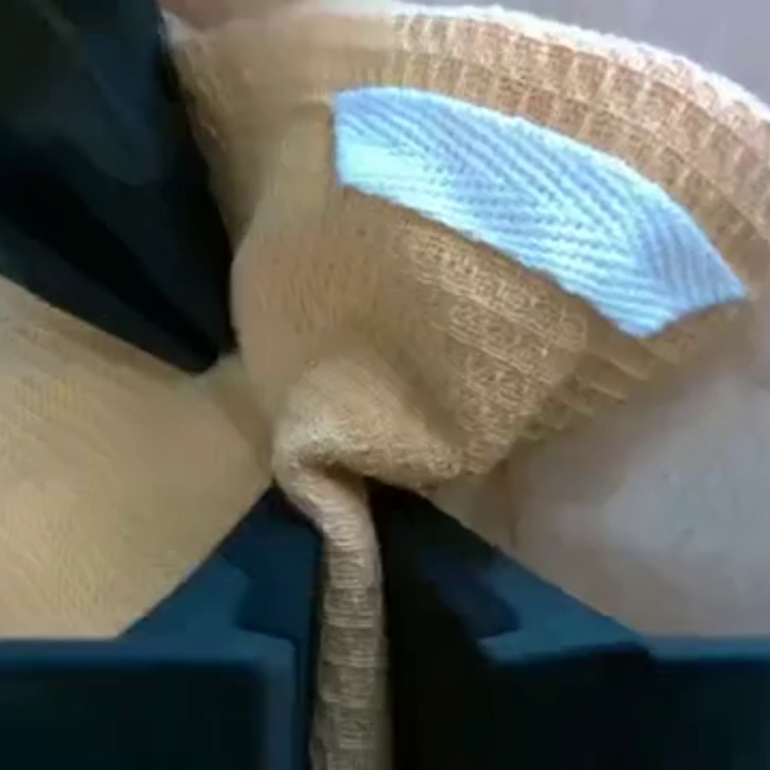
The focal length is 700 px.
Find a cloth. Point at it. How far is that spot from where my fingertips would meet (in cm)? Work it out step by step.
Where the fingertips would meet: pixel (353, 505), depth ≈ 10.9 cm
Cloth: pixel (467, 163), depth ≈ 9.4 cm
Ahead = object depth - fingertip depth = 9.4 - 10.9 = -1.5 cm
Right of the fingertips ≈ 1.4 cm
Down from the fingertips ≈ -4.9 cm
Distance = sqrt(ahead^2 + right^2 + down^2) = sqrt((-1.5)^2 + 1.4^2 + (-4.9)^2) = 5.3 cm
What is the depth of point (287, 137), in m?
0.109
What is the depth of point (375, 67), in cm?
10.4
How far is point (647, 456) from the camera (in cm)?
9.0
